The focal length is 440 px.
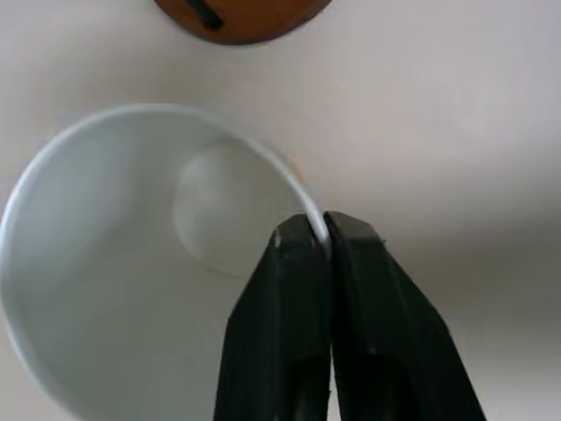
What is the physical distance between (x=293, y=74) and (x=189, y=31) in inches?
2.11

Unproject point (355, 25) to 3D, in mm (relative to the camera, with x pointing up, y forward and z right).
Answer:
(83, 195, 33)

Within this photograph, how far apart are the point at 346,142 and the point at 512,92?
0.232 ft

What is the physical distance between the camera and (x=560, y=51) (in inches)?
7.00

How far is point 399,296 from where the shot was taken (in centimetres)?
6.8

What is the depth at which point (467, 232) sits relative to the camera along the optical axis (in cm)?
18.9

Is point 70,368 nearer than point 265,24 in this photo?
Yes

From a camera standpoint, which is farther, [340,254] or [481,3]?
[481,3]

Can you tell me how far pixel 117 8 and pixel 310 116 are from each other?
11.2cm

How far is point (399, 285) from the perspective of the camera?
2.74 inches

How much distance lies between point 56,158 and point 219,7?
132 mm

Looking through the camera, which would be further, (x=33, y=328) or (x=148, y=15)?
(x=148, y=15)

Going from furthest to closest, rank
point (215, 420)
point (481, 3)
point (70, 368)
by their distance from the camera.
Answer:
point (481, 3) > point (70, 368) > point (215, 420)

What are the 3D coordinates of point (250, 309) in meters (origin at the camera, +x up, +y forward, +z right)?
(-0.015, 0.068, -0.005)

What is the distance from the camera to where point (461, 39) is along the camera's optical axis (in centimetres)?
18.5

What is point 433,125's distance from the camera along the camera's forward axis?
0.623 feet

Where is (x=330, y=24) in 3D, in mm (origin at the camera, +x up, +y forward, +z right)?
(84, 198, 23)

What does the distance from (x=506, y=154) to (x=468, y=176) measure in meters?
0.02

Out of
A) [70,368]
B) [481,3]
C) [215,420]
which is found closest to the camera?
[215,420]

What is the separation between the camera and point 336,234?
0.266 feet

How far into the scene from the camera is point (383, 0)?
0.19 m

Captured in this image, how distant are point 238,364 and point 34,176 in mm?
62

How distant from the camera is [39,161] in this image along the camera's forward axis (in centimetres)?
9.1
